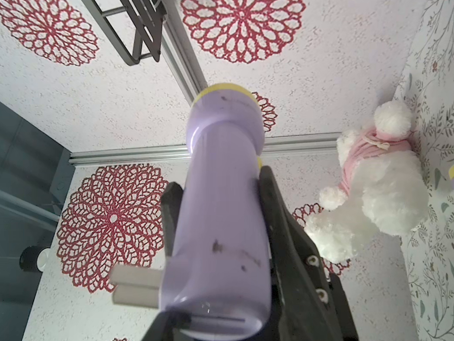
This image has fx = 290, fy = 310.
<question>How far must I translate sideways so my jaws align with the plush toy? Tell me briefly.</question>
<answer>Approximately 18.7 cm right.</answer>
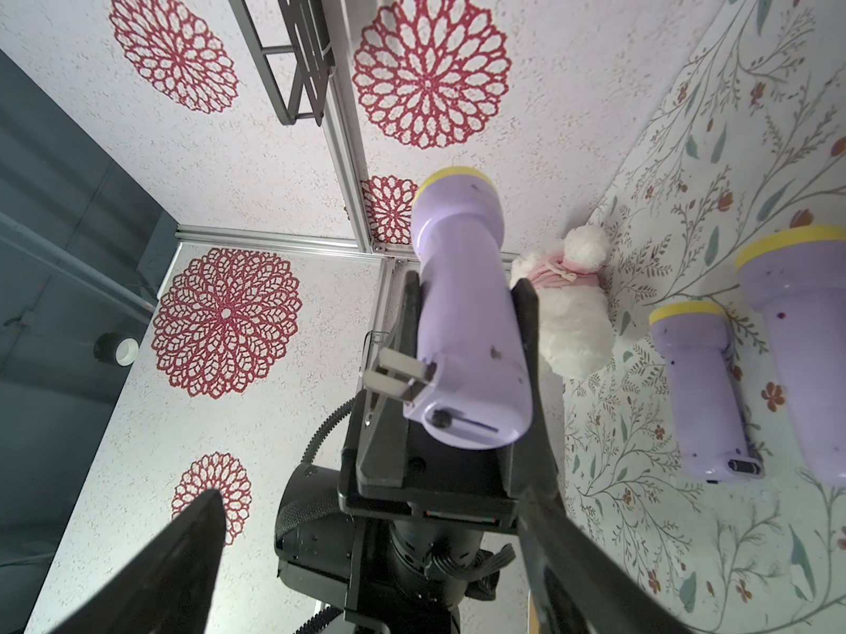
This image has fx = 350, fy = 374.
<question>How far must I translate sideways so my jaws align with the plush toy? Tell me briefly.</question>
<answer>Approximately 21.4 cm right.</answer>
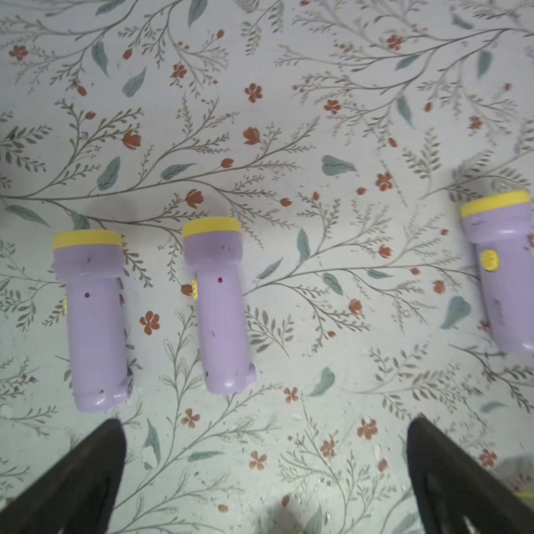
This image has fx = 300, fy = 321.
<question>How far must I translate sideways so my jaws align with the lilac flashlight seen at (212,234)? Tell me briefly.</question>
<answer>Approximately 4.3 cm left.</answer>
